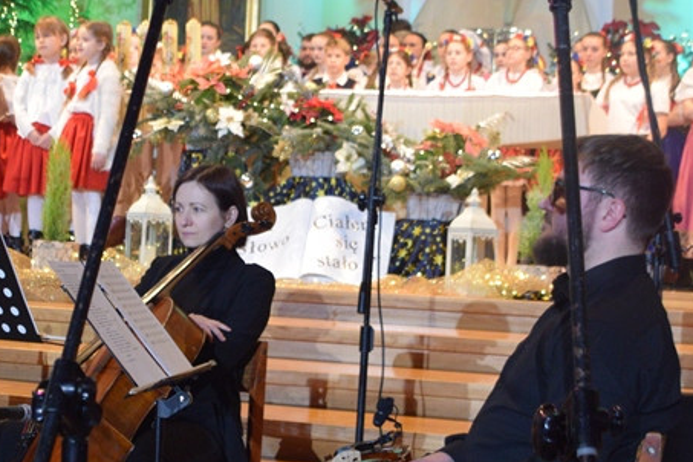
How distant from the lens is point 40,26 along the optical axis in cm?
878

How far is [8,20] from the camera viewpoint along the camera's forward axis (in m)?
13.2

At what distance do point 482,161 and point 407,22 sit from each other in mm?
5767

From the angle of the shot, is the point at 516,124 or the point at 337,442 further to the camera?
the point at 516,124

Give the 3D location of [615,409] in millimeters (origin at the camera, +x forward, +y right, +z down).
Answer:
(2083, 408, 272)

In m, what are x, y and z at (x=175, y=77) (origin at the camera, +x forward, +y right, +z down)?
(8.34, -1.08, -0.97)

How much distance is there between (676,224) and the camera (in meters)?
9.05

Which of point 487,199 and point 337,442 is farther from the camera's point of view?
point 487,199

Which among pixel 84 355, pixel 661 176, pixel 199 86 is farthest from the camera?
pixel 199 86

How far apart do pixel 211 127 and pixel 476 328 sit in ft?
6.83

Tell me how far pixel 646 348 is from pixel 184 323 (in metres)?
1.49

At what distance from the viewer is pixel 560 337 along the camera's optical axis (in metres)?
2.62

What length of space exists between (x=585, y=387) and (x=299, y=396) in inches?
164

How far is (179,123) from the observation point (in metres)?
7.90

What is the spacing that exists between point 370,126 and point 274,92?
0.63 meters

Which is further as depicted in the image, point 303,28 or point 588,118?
point 303,28

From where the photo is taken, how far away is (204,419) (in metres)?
4.06

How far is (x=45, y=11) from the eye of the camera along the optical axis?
13652 millimetres

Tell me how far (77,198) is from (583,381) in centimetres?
686

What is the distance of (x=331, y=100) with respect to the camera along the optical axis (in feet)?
28.2

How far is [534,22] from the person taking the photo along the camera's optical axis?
533 inches

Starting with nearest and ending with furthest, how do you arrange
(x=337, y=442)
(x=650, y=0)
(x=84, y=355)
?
(x=84, y=355)
(x=337, y=442)
(x=650, y=0)

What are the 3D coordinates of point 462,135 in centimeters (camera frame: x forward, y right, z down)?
(827, 71, -59)
